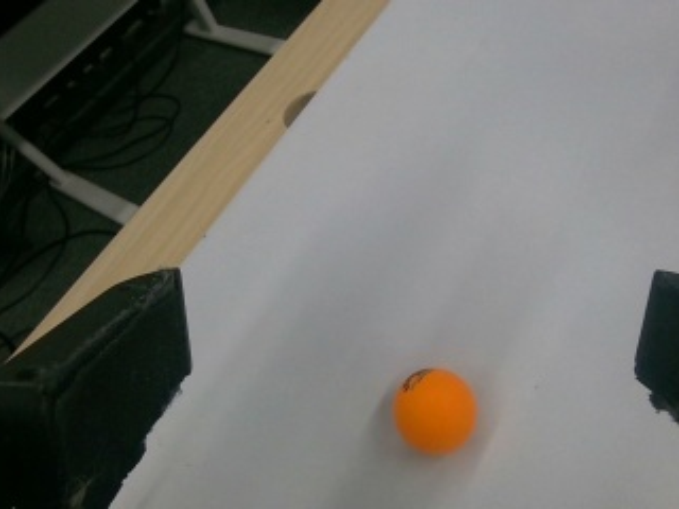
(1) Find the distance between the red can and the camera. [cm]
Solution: not in this picture
